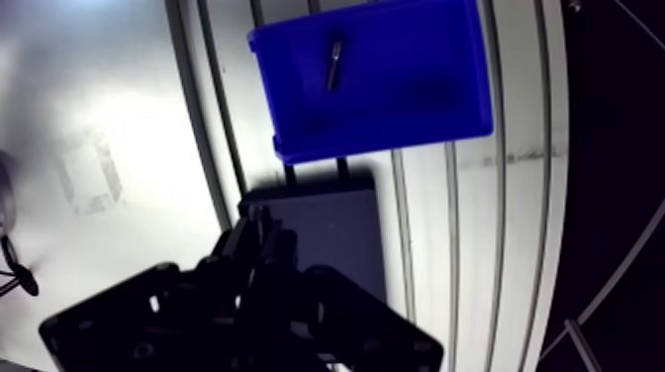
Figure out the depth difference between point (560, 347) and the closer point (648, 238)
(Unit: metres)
0.326 meters.
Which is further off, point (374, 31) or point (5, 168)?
Point (5, 168).
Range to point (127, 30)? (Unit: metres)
0.301 meters.
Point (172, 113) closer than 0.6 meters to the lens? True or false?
True.
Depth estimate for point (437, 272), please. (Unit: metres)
0.383 meters.
